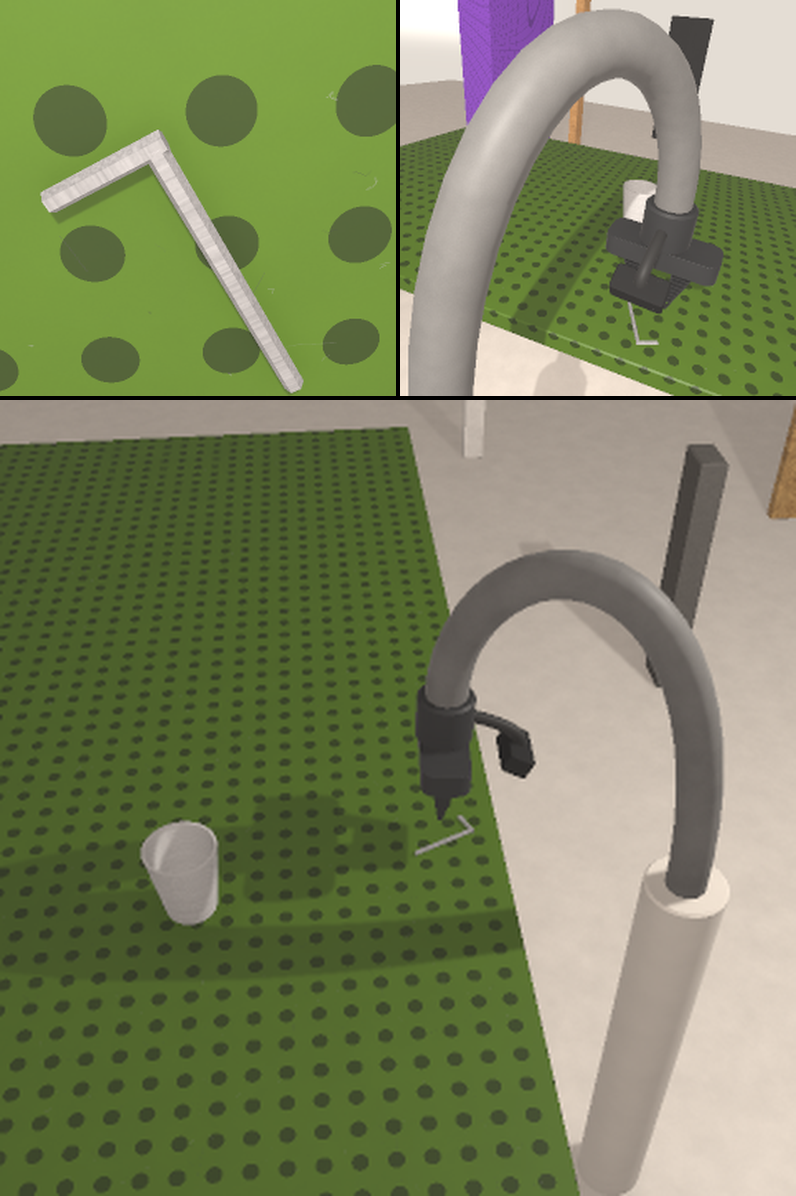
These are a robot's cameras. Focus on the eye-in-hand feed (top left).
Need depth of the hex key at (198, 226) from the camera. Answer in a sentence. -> Its depth is about 11.8 cm.
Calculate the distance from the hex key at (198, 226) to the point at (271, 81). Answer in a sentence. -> It's about 3.4 cm.
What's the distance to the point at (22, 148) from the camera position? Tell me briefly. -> Close to 11.5 cm.
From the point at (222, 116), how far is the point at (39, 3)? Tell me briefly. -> Straight line: 4.1 cm.
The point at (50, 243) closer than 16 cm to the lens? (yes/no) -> Yes
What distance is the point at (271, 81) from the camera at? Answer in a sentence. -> I'd say 11.1 cm.
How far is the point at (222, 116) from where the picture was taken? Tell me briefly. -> 11.4 cm from the camera.
